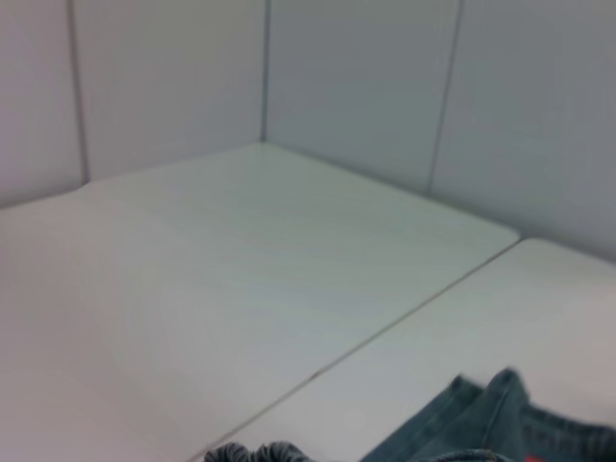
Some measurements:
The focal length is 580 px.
Tell me the distance from the viewpoint to the spot at pixel (31, 69). (Unit: centimetres) Roughly is fine. 82 centimetres
Tell me the distance from the viewpoint to the spot at pixel (361, 158). (Unit: centimetres) Roughly is fine. 111 centimetres
Tell me the distance from the viewpoint to the spot at pixel (156, 134). (Unit: centimetres) Roughly is fine. 101 centimetres
Tell me the distance from the viewpoint to the spot at pixel (324, 66). (Unit: centimetres) Roughly is fine. 110 centimetres
Tell me the distance from the viewpoint to the spot at pixel (586, 222). (Unit: centimetres) Roughly is fine. 87 centimetres
Tell me the distance from the viewpoint to the spot at pixel (70, 187). (Unit: centimetres) Roughly is fine. 93 centimetres
Depth estimate for the spot at pixel (228, 231), please. (Unit: centimetres) Roughly is fine. 84 centimetres
